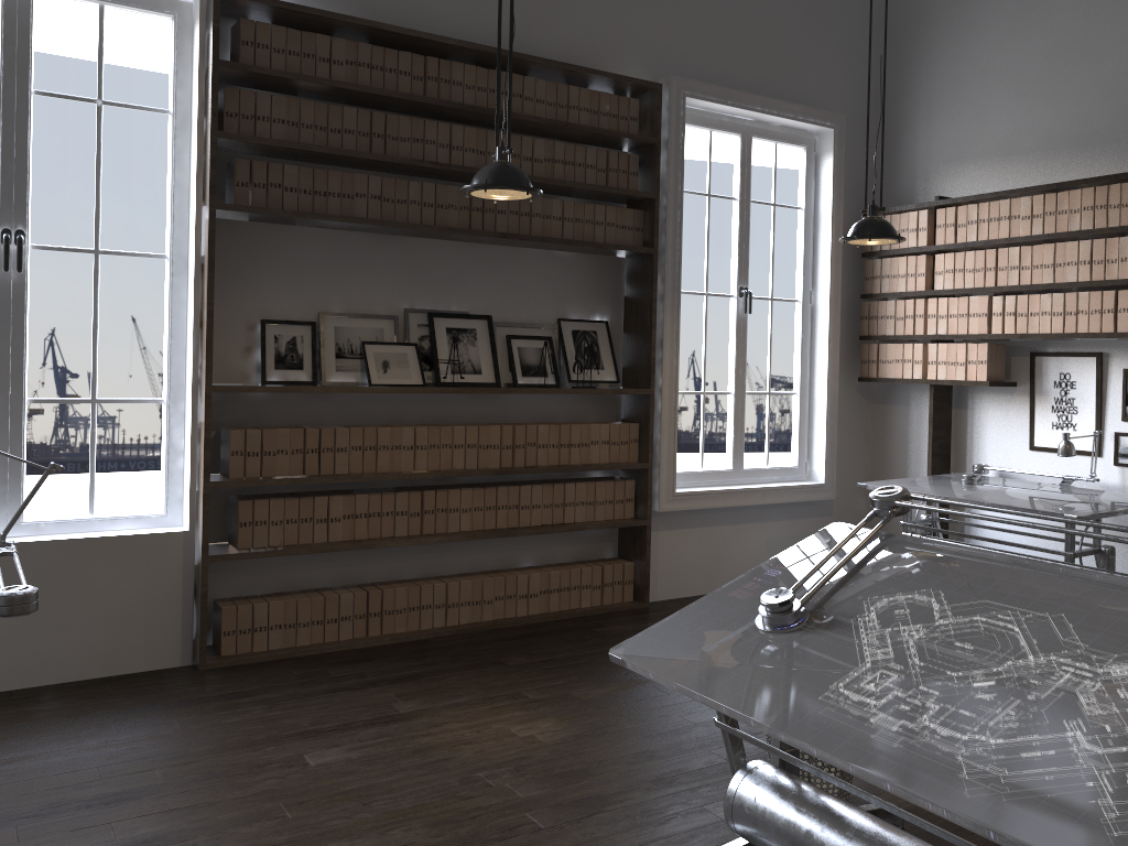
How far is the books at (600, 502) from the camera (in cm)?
560.6
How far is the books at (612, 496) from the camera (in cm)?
564.4
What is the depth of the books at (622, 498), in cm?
567.8
